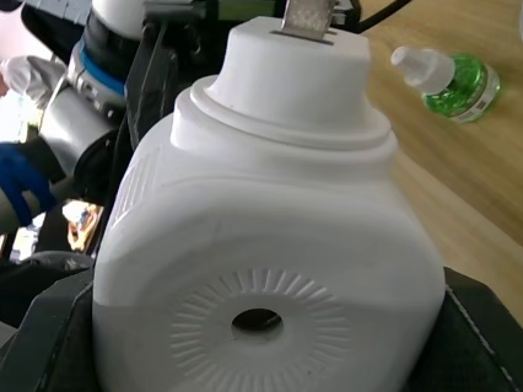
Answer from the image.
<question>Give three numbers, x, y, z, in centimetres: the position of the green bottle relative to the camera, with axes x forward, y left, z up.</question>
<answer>(33.9, -18.0, 9.7)</answer>
